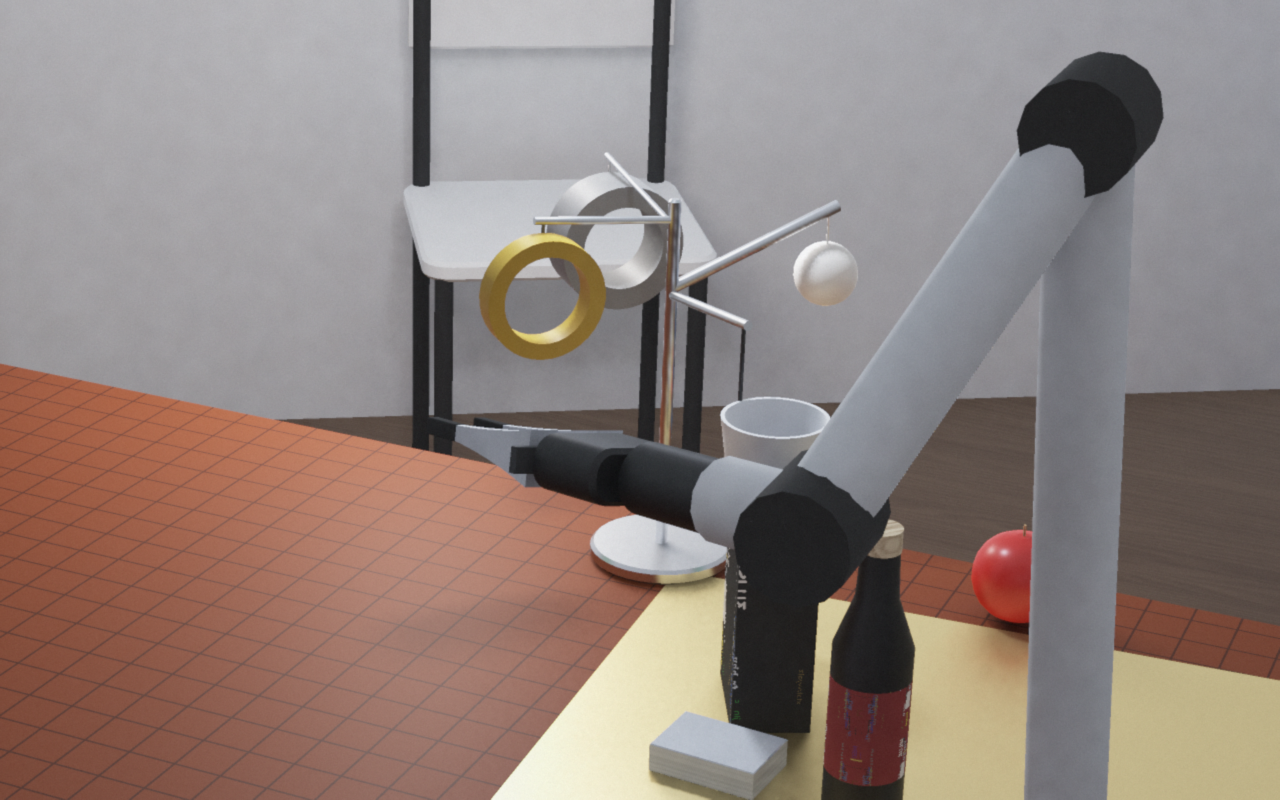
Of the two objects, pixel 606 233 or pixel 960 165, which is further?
pixel 960 165

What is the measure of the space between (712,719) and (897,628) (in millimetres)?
214

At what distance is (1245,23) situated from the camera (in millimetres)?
4334

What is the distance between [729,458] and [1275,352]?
3.400 meters

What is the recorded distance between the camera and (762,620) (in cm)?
193.3

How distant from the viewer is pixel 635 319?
4.347 meters

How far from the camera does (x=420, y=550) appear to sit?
89.05 inches

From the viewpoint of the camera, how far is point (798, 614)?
6.341 feet

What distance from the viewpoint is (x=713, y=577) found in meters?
2.229

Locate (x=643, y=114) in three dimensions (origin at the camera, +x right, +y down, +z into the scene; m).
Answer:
(0.006, -0.476, 4.214)

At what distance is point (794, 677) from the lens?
1953mm

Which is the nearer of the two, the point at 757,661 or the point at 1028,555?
the point at 757,661

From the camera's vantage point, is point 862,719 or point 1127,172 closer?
point 1127,172

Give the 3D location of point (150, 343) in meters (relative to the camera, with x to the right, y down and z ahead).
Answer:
(-0.817, -0.094, 4.218)

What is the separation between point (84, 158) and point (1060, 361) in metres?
2.959

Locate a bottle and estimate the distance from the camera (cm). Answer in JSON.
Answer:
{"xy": [870, 684], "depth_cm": 179.1}

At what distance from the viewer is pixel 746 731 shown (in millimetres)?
1923

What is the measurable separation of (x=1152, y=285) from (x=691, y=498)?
128.28 inches
